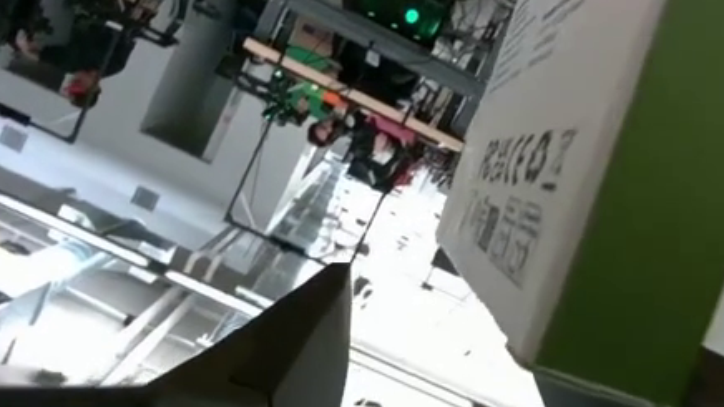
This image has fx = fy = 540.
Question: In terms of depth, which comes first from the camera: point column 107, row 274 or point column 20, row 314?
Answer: Point column 20, row 314 is nearer the lens.

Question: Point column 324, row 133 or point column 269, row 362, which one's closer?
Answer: Point column 269, row 362, I think.

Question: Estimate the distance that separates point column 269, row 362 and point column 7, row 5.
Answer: Looks like 384 cm.

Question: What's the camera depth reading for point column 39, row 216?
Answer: About 350 cm.

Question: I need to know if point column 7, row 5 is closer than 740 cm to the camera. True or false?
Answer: True

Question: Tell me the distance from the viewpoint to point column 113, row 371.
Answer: Close to 328 cm.

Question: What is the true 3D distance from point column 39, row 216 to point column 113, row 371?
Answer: About 110 cm apart.

